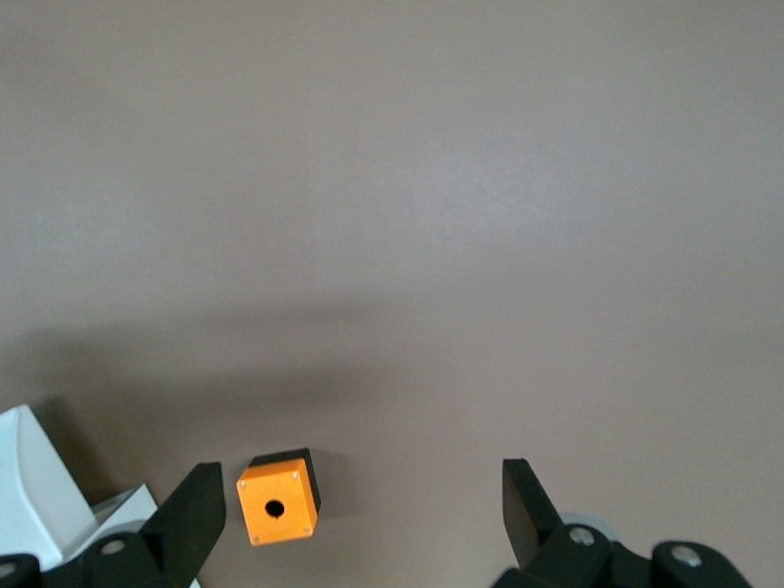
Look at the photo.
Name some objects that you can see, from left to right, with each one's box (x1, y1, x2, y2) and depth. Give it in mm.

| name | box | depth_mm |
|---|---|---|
| white plastic object | [0, 405, 98, 570] | 454 |
| orange cube | [236, 448, 321, 546] | 522 |

